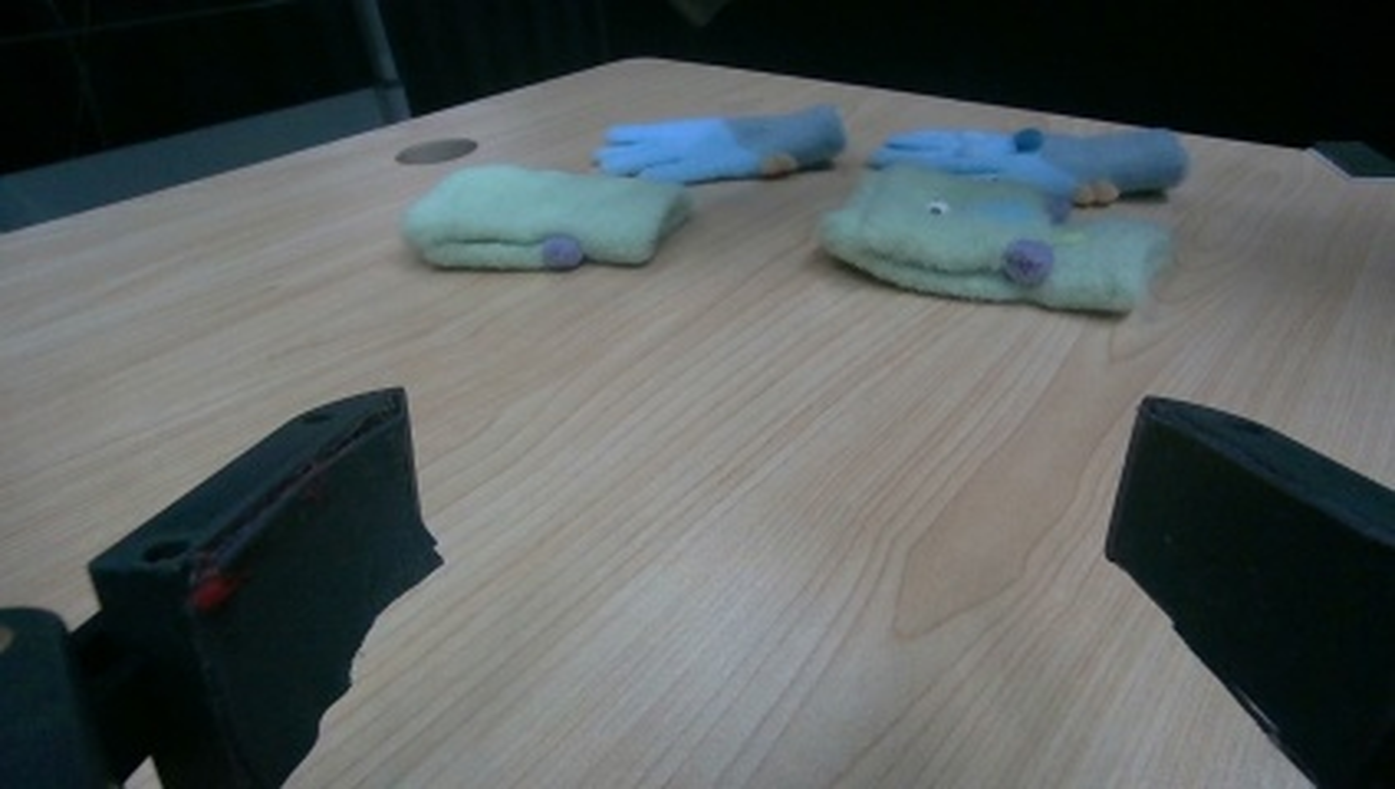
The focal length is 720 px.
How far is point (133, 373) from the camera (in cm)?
25.2
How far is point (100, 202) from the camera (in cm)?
129.8
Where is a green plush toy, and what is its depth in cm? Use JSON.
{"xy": [955, 238], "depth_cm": 25.2}
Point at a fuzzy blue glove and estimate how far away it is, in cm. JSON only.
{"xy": [758, 146], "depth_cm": 37.0}
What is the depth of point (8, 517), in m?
0.193
